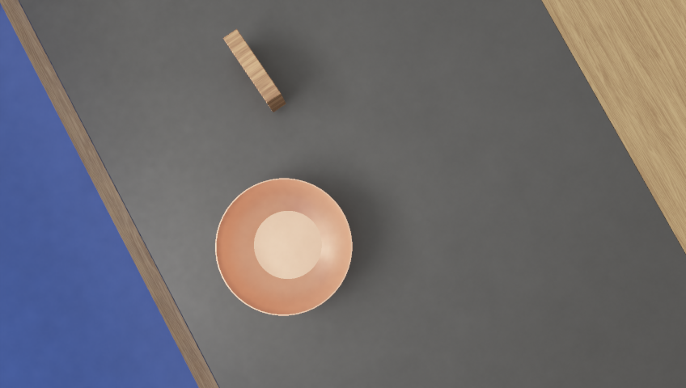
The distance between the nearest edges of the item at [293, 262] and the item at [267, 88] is 0.095 meters.
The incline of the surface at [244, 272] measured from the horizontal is 47 degrees.
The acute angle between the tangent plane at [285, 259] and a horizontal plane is 0 degrees.
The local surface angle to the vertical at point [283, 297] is 42 degrees.
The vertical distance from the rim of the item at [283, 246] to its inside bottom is 0.052 meters.
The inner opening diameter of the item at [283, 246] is 0.167 meters.
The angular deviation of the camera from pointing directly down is 3 degrees.
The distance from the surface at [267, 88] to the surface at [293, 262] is 0.228 meters.
